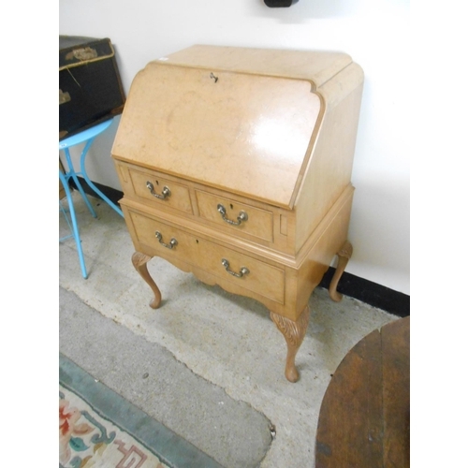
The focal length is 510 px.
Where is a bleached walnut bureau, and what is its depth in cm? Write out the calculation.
Position in the image: (241, 171)
Edge pixels: (216, 48), (289, 379)
Size in the image = √((289 - 216)² + (379 - 48)²) = 339 px
Actual size ≈ 105.0 cm
Depth = focal length × actual size / size in the image = 510 × 105.0 / 339 = 158.0 cm
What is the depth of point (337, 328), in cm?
205.2
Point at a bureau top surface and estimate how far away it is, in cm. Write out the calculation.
Position in the image: (228, 117)
Edge pixels: (118, 128), (322, 108)
Size in the image = √((322 - 118)² + (128 - 108)²) = 205 px
Actual size ≈ 61.8 cm
Depth = focal length × actual size / size in the image = 510 × 61.8 / 205 = 153.7 cm
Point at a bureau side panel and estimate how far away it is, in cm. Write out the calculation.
Position in the image: (330, 153)
Edge pixels: (297, 251), (357, 65)
Size in the image = √((357 - 297)² + (251 - 65)²) = 195 px
Actual size ≈ 59.1 cm
Depth = focal length × actual size / size in the image = 510 × 59.1 / 195 = 154.6 cm
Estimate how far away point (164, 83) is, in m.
1.628
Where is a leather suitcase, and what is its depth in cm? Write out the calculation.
Position in the image: (87, 83)
Edge pixels: (85, 128), (89, 37)
Size in the image = √((89 - 85)² + (128 - 37)²) = 91 px
Actual size ≈ 38.0 cm
Depth = focal length × actual size / size in the image = 510 × 38.0 / 91 = 213.0 cm
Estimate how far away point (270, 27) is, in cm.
170.5
